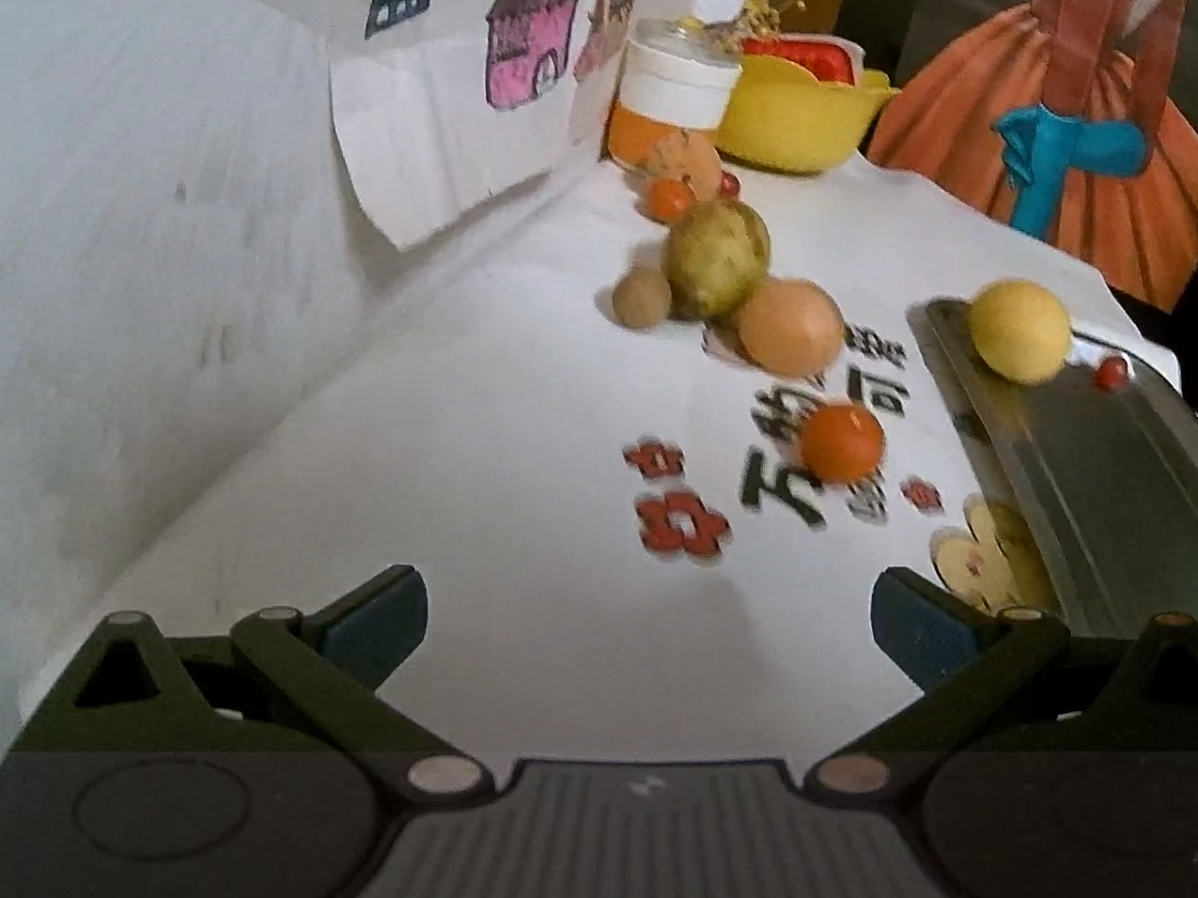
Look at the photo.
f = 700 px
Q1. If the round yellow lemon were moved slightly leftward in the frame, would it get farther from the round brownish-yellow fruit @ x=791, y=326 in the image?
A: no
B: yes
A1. A

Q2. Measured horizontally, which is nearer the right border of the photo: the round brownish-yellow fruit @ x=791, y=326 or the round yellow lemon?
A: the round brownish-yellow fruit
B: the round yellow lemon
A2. B

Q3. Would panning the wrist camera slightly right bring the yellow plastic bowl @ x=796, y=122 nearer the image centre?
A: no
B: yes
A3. B

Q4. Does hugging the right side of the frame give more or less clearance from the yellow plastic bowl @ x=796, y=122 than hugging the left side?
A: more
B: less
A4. B

